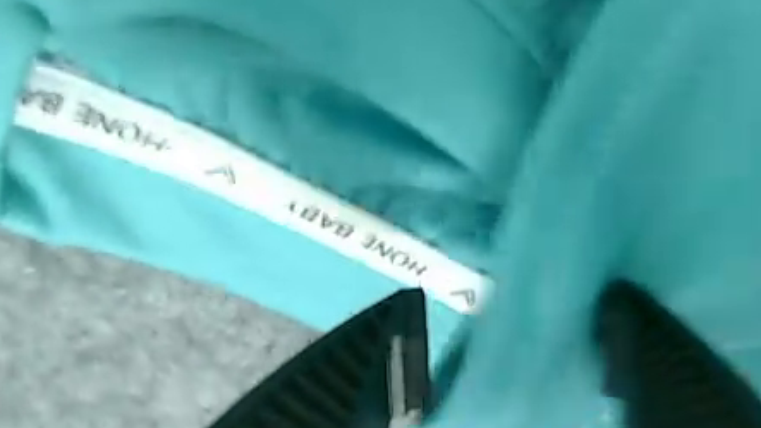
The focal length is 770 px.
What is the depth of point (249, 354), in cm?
15.3
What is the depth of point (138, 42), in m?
0.113
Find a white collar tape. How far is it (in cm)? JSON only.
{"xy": [255, 186], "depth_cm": 12.4}
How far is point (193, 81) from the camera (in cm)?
11.7
